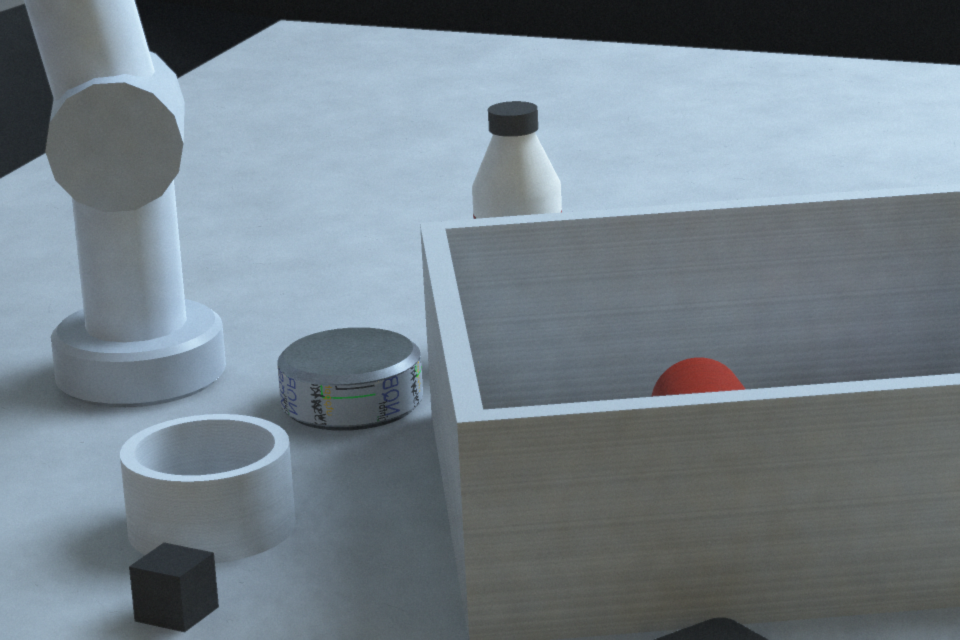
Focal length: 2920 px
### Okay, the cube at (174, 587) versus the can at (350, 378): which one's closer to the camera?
That would be the cube.

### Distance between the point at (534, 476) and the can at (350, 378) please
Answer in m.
Estimated: 0.30 m.

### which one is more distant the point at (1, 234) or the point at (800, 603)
Farther: the point at (1, 234)

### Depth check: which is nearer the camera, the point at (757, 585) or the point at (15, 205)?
The point at (757, 585), I think.

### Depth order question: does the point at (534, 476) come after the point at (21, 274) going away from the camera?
Nope.

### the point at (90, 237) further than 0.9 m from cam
Yep.

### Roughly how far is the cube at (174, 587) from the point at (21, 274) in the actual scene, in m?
Somewhere around 0.57 m.

